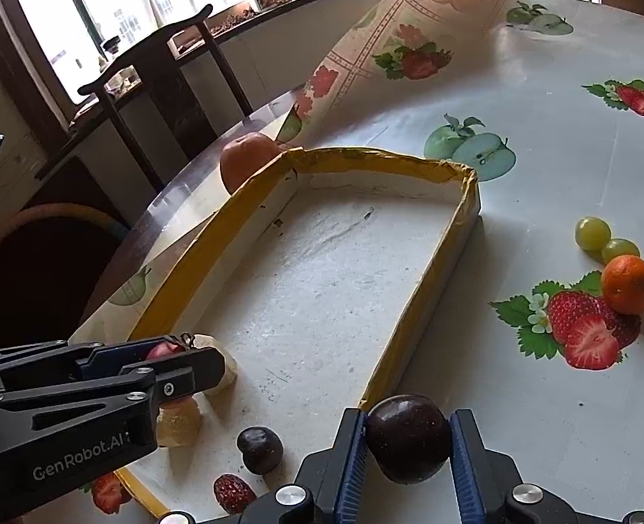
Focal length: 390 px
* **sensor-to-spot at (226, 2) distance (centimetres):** 118
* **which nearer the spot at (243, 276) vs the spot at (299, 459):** spot at (299, 459)
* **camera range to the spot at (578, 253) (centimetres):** 23
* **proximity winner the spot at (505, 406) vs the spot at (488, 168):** spot at (505, 406)
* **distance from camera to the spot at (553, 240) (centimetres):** 24
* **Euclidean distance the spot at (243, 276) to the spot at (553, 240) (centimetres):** 25
